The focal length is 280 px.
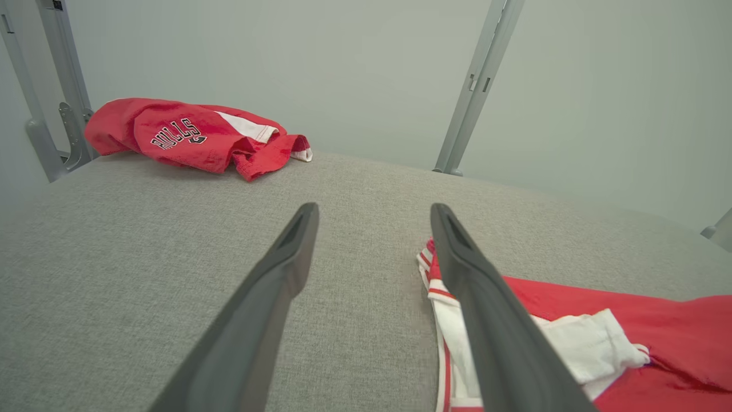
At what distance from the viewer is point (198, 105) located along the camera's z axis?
0.372 metres

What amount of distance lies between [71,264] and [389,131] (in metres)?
0.592

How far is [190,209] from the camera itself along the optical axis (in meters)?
0.277

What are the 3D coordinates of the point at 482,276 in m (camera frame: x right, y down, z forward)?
(0.032, 0.021, 0.078)

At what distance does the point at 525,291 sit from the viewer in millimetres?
263

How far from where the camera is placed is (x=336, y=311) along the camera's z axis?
0.712ft

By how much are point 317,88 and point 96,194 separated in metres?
0.460

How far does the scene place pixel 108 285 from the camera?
7.83 inches

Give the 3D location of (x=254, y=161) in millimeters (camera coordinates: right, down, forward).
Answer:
(-139, -48, 352)

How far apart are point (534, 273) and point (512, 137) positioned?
495 mm

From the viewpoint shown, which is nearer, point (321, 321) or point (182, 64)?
point (321, 321)

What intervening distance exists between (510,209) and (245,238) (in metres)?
0.356

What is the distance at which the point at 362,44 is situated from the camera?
1.902 ft

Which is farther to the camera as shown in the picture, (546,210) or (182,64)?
(182,64)

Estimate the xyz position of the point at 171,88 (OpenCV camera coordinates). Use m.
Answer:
(-0.444, -0.254, 0.626)

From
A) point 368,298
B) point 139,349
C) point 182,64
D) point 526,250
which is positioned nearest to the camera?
point 139,349

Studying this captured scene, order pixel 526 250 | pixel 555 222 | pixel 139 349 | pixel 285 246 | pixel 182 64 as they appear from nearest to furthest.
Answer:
pixel 285 246, pixel 139 349, pixel 526 250, pixel 555 222, pixel 182 64

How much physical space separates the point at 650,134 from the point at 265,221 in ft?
3.054

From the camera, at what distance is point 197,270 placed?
0.729 ft

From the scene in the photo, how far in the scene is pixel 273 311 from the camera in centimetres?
7.0

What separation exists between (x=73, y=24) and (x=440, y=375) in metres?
0.908

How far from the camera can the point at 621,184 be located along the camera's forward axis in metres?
0.753

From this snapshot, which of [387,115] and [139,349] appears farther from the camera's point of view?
[387,115]
